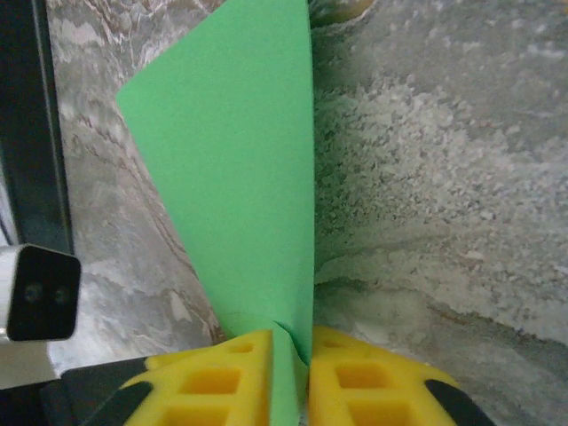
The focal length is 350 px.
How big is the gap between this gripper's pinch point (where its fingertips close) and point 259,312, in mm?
38

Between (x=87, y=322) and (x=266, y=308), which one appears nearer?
(x=266, y=308)

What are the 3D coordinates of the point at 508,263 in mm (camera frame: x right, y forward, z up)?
(45, 69, -10)

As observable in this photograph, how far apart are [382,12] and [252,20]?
0.123 feet

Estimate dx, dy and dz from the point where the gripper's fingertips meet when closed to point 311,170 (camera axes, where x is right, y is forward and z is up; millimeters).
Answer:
(6, 2, 47)

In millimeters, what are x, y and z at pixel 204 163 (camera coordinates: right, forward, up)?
(-29, 125, 18)

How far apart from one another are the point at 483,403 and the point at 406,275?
3.3cm

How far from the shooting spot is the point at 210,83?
0.367 feet

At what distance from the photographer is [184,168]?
13.5cm

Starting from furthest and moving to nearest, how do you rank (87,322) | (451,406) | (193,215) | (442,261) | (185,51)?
(87,322), (193,215), (185,51), (442,261), (451,406)

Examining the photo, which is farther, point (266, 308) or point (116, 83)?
point (116, 83)

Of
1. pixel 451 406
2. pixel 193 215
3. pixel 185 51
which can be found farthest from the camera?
pixel 193 215

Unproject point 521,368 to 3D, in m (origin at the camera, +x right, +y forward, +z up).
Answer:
(0.050, 0.072, -0.033)

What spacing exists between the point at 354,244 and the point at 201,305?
4.09 inches

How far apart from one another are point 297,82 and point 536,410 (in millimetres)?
92

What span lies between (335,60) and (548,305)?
0.233ft

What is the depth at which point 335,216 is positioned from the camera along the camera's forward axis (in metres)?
0.099

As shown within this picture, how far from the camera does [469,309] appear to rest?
77 millimetres

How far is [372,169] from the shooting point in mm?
87

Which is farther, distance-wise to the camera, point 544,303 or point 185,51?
point 185,51

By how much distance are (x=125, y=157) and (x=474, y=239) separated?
185 mm

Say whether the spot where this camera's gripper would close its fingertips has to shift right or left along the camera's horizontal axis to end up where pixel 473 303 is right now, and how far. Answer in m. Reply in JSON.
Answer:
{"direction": "right", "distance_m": 0.041}

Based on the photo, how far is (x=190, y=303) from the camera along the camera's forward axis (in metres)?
0.180

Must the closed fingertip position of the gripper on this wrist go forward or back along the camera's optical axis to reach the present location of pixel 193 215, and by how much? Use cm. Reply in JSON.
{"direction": "forward", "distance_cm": 4.6}

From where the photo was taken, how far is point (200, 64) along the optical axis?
0.113m

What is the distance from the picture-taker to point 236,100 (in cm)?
10.6

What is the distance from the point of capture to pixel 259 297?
0.417ft
